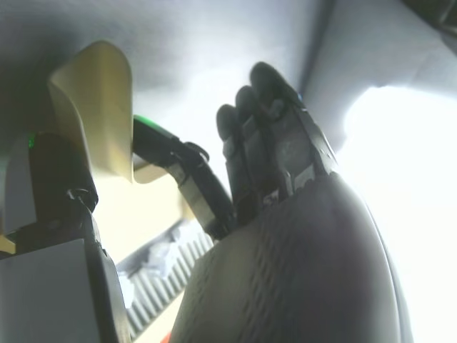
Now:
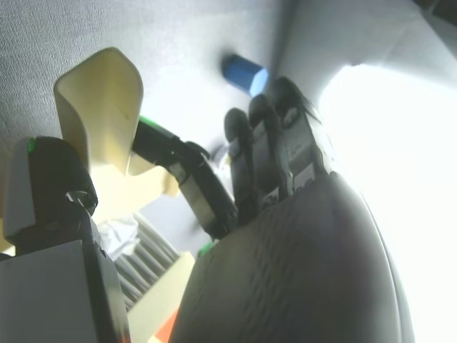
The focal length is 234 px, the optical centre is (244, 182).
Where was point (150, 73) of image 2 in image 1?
[205, 107]
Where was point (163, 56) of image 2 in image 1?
[216, 92]
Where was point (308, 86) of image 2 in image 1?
[333, 106]
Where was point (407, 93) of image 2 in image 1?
[432, 111]
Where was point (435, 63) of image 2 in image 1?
out of view
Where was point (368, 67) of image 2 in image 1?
[393, 88]
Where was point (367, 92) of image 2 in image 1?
[392, 111]
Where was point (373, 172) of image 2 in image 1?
[400, 185]
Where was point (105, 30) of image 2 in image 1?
[178, 77]
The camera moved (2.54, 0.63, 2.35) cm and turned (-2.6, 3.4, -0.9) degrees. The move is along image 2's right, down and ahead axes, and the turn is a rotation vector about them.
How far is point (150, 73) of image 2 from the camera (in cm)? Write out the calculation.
Match in image 1: (205, 107)
Lens distortion: small
With the camera's turn undone = (205, 107) rotated by (2.6, -3.4, 0.9) degrees = (191, 93)
Parallax in x = 191 - 150 = 41 px
Pixels from centre = 191 - 244 = -53 px
Depth = (focal length · move right - pixels from centre · move ahead) / parallax = (234 · 2.54 - (-53) · 2.35) / 41 = (594.36 - (-124.55)) / 41 = 718.91 / 41 = 17.5 cm
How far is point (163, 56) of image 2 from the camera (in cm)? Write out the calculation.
Match in image 1: (216, 92)
Lens distortion: small
With the camera's turn undone = (216, 92) rotated by (2.6, -3.4, 0.9) degrees = (203, 78)
Parallax in x = 203 - 163 = 40 px
Pixels from centre = 203 - 244 = -41 px
Depth = (focal length · move right - pixels from centre · move ahead) / parallax = (234 · 2.54 - (-41) · 2.35) / 40 = (594.36 - (-96.35)) / 40 = 690.71 / 40 = 17.3 cm
